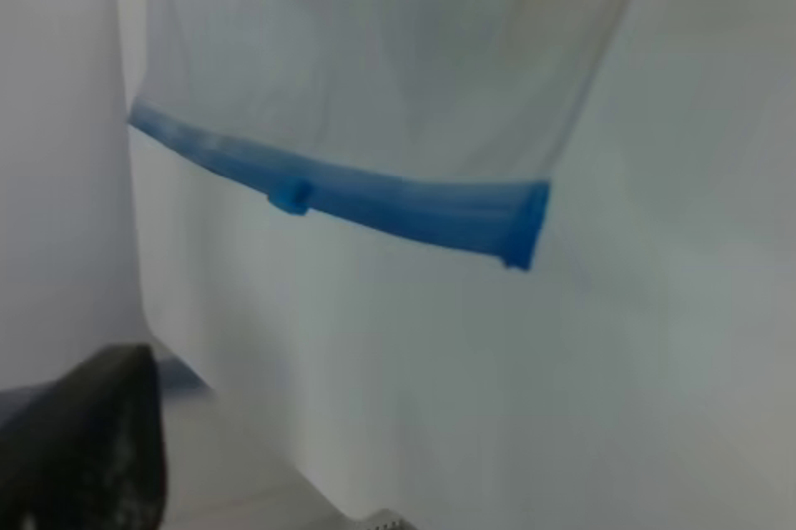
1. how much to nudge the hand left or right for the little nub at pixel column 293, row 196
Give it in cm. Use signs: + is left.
+3.4
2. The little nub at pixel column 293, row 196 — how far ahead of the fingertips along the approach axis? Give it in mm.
73
